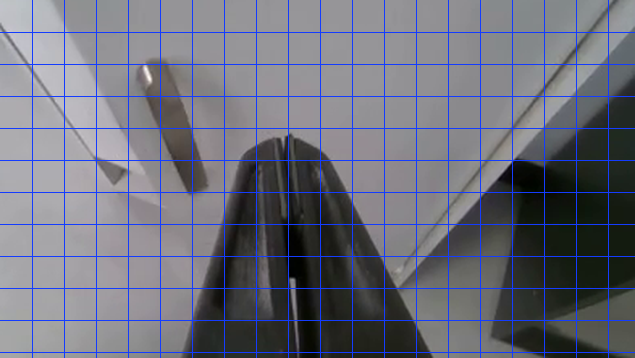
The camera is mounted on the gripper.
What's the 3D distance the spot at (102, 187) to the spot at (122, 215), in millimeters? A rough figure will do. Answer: ~82 millimeters
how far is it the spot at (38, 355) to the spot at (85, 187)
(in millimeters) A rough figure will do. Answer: It comes to 342 millimeters.
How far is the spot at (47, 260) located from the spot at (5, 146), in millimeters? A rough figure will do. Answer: I get 304 millimeters.
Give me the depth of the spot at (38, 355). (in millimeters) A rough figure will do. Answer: That's 890 millimeters.
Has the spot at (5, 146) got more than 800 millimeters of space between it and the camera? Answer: Yep
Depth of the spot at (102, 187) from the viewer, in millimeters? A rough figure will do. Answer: Close to 1041 millimeters.
